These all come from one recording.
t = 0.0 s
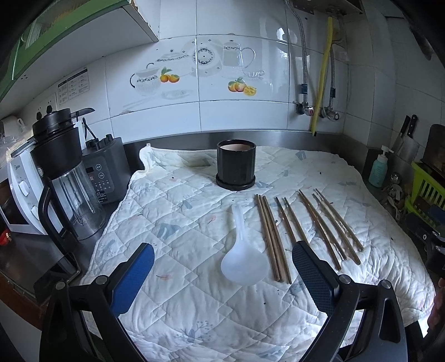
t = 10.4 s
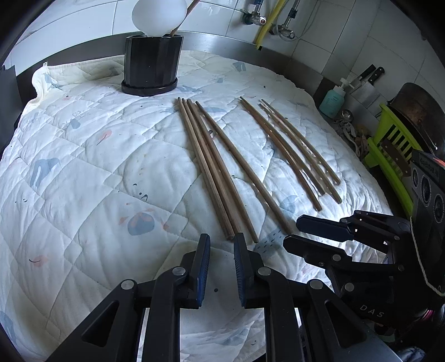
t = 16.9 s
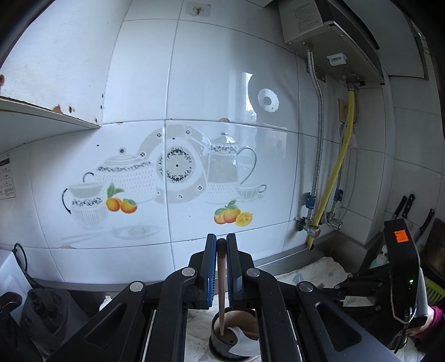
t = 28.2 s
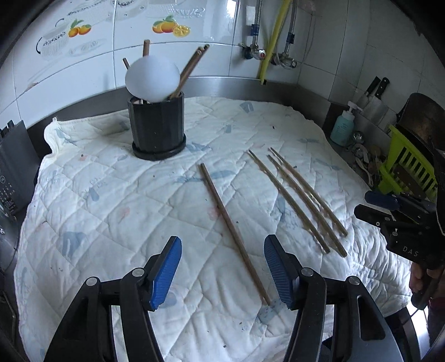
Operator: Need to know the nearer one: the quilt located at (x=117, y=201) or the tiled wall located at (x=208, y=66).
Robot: The quilt.
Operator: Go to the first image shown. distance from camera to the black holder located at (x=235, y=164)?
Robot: 428 mm.
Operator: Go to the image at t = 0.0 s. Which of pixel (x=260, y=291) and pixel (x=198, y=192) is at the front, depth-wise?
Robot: Pixel (x=260, y=291).
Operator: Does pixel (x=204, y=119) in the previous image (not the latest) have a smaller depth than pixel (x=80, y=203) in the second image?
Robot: No.
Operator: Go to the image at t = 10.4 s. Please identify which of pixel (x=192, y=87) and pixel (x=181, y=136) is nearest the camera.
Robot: Pixel (x=181, y=136).
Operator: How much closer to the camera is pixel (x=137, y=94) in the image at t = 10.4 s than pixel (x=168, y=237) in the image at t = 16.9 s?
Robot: 112 mm.
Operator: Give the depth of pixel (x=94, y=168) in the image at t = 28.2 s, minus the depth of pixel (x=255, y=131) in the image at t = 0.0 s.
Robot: -313 mm.
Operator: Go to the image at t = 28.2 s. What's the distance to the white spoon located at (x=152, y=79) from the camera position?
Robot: 166 mm.
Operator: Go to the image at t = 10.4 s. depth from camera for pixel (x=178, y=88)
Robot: 283 mm.
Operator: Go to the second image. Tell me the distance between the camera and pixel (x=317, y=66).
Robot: 444 mm.
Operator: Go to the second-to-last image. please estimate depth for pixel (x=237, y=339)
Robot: 237 mm.
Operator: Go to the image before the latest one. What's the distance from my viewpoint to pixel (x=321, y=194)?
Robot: 512 mm.
